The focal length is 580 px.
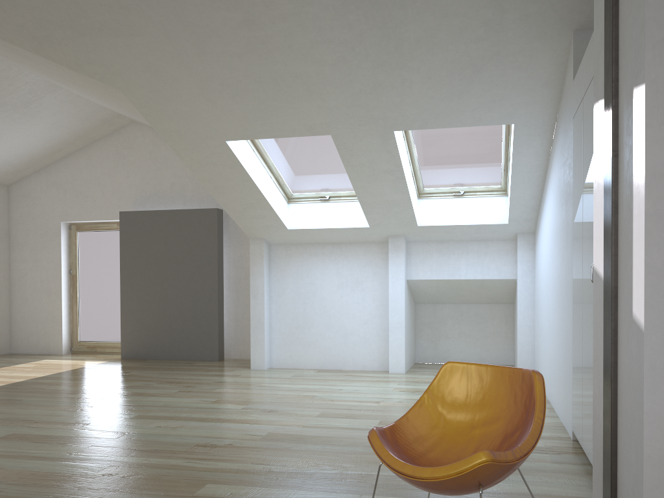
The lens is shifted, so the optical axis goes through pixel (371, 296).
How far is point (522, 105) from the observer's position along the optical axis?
4740 mm

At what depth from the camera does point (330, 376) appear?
6967 mm

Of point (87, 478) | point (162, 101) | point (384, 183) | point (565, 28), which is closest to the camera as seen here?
point (87, 478)

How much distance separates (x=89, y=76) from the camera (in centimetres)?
479

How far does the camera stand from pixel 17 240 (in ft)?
31.1

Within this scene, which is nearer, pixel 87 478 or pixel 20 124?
pixel 87 478

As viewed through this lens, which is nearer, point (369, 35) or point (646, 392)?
point (646, 392)

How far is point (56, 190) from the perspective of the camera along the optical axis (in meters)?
9.31

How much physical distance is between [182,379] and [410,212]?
3.32 metres

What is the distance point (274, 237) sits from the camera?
24.5 feet

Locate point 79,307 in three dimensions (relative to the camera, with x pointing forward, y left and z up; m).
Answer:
(9.50, 4.83, -0.17)

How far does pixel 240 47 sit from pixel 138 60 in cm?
88

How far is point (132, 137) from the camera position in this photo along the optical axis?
29.6 feet

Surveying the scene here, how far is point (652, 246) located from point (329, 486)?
86.4 inches

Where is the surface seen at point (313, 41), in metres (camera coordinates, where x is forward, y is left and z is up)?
(4.25, 0.43, 1.88)

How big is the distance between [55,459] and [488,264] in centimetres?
509

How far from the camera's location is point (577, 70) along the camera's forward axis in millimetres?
3984

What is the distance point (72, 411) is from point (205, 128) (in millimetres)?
2805

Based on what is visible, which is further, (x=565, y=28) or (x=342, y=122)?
(x=342, y=122)

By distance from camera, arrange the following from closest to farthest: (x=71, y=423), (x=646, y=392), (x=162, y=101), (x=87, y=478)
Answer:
1. (x=646, y=392)
2. (x=87, y=478)
3. (x=71, y=423)
4. (x=162, y=101)

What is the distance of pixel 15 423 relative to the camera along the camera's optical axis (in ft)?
15.2

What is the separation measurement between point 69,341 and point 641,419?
9757 mm

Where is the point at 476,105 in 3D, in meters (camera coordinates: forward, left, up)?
(4.78, -0.87, 1.59)
